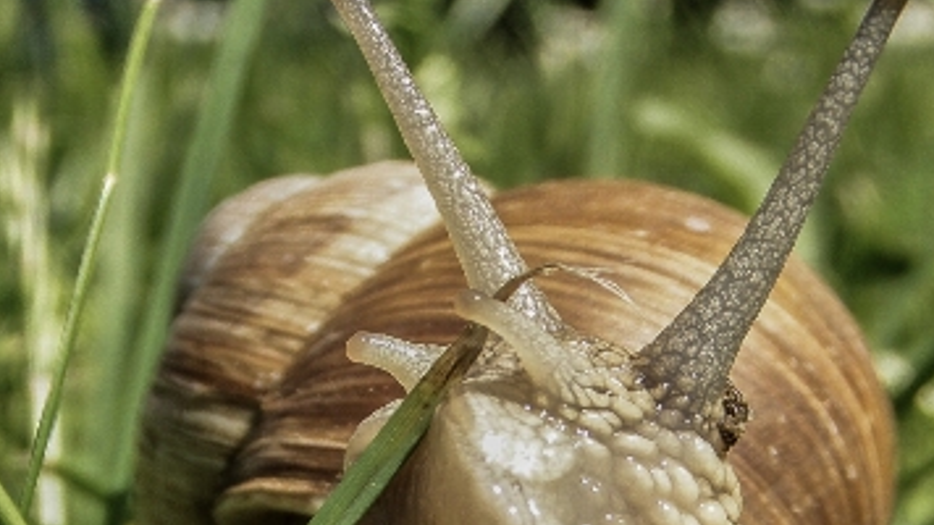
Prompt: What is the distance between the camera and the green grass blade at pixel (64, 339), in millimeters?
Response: 145mm from the camera.

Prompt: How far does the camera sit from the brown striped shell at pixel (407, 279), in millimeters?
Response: Close to 155mm.

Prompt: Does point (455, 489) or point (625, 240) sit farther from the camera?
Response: Point (625, 240) is the farther one.

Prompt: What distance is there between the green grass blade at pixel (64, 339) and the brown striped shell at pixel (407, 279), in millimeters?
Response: ~21mm

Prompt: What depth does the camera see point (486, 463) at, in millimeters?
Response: I'd estimate 134mm.

